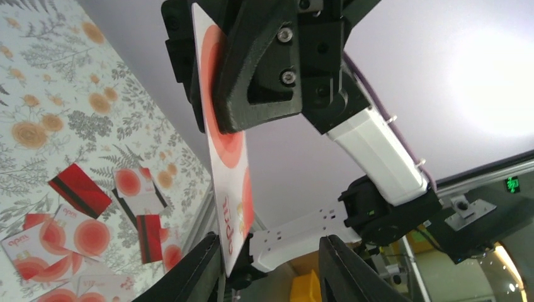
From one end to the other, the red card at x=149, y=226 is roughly 3.2 in.
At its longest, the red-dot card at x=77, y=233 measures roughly 3.2 in.
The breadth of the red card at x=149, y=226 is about 1.5 in.
